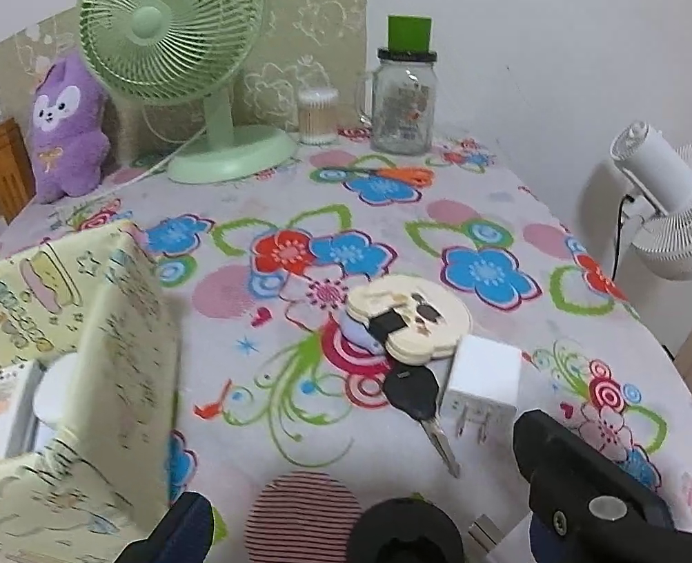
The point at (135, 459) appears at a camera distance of 14.6 centimetres.
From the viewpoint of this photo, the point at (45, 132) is 46.3 centimetres away.
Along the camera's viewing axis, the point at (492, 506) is 17.7 centimetres out.
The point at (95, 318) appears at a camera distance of 14.9 centimetres.
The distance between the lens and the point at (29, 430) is 19.7 centimetres.
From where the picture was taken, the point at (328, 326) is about 28.2 centimetres away.
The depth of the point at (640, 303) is 96.7 centimetres.
